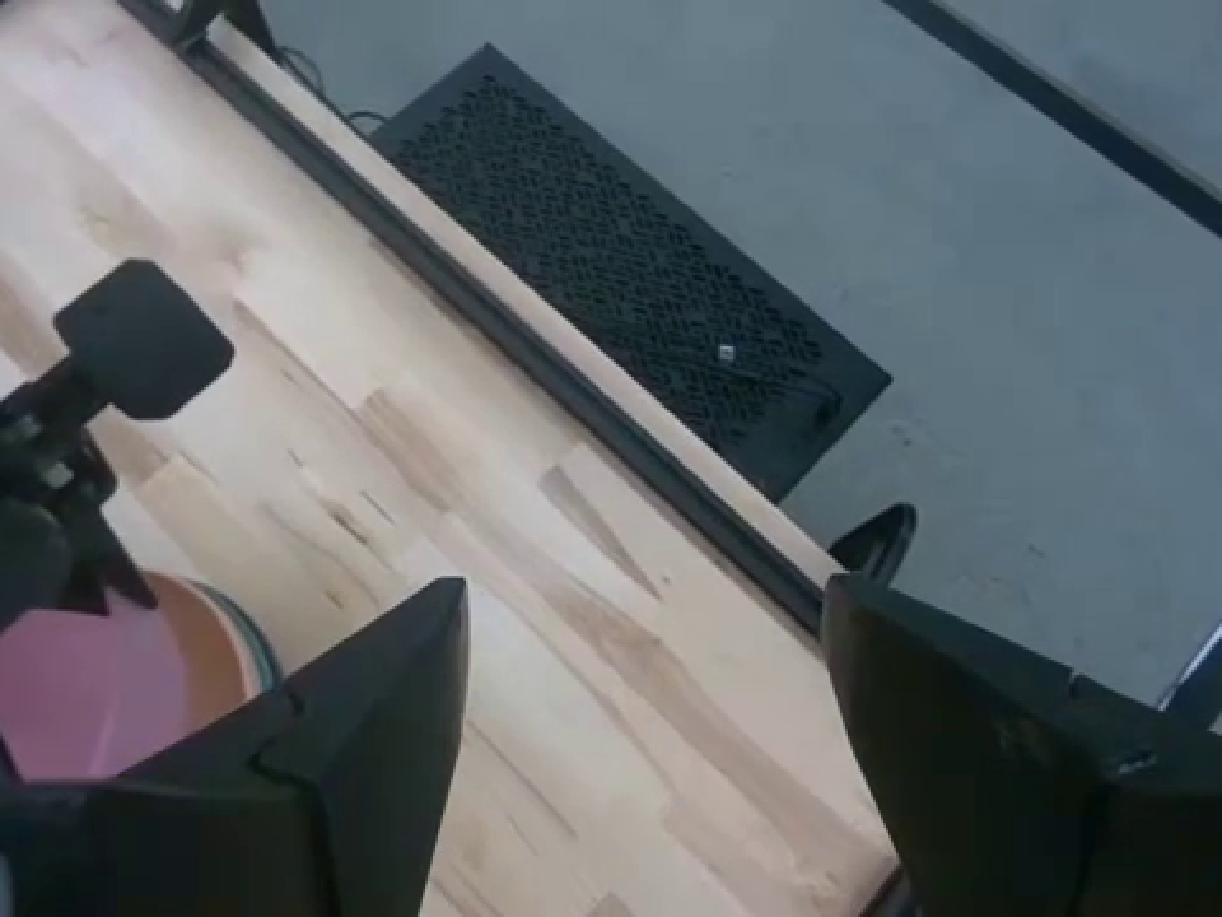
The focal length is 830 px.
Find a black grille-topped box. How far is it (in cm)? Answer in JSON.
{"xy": [709, 332], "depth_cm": 85.8}
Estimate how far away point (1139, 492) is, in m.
1.46
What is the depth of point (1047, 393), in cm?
150.7
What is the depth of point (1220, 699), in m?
1.35
